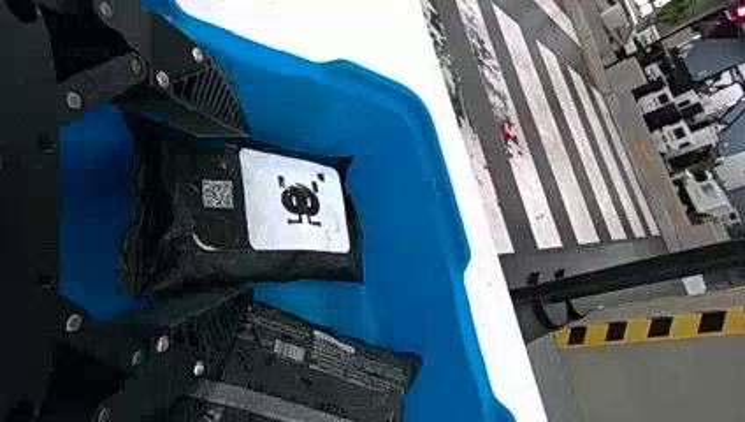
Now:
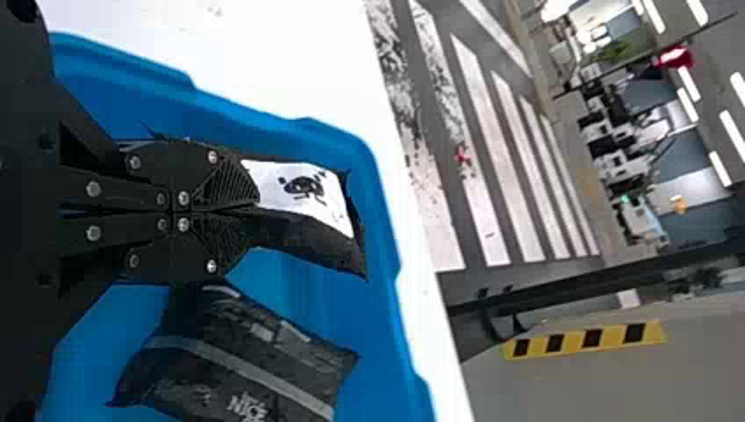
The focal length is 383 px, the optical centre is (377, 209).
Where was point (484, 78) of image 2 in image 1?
[528, 48]
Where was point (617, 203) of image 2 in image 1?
[679, 178]
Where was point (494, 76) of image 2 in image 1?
[539, 46]
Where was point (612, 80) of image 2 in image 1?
[674, 42]
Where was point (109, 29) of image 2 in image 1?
out of view
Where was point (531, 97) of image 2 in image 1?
[581, 67]
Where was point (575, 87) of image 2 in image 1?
[630, 53]
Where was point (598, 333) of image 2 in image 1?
[667, 321]
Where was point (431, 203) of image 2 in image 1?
[476, 183]
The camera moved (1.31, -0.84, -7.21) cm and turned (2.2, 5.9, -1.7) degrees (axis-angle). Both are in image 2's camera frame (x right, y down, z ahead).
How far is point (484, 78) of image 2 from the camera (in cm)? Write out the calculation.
In image 1: (528, 48)
Lens distortion: small
Without the rotation = (528, 48) rotated by (-2.2, -5.9, 1.7) degrees = (486, 74)
Disparity in y = 74 - 78 = -4 px, too small to triangulate
Estimated depth ≈ 391.0 cm
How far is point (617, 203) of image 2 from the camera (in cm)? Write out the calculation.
In image 1: (679, 178)
Lens distortion: small
Without the rotation = (679, 178) rotated by (-2.2, -5.9, 1.7) degrees = (620, 202)
Disparity in x = 620 - 617 = 3 px, too small to triangulate
Estimated depth ≈ 604.3 cm
